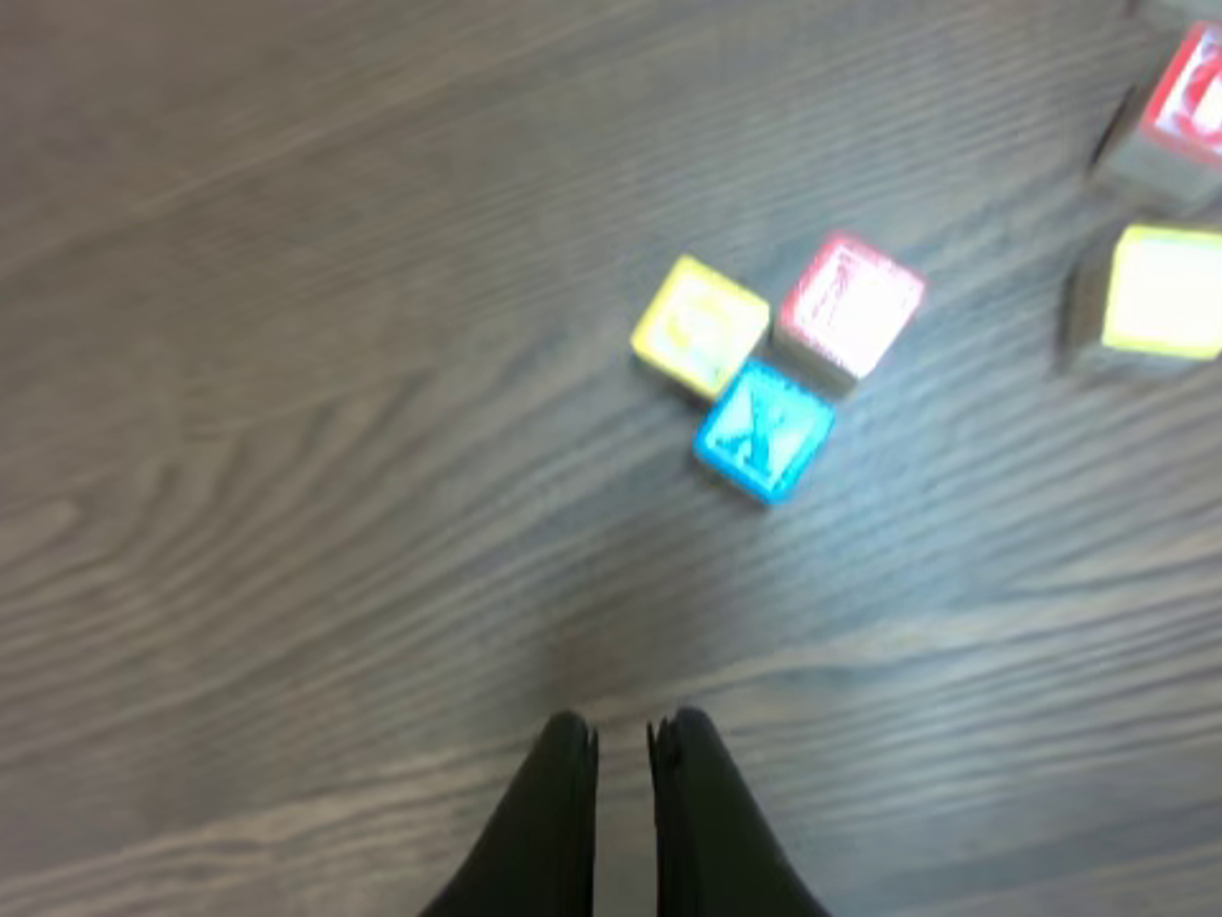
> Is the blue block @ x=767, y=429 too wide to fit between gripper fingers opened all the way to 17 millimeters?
yes
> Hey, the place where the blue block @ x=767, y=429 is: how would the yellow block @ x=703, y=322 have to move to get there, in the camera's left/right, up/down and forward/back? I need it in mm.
right: 17 millimeters / down: 30 millimeters / back: 4 millimeters
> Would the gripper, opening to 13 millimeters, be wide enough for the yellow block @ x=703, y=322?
no
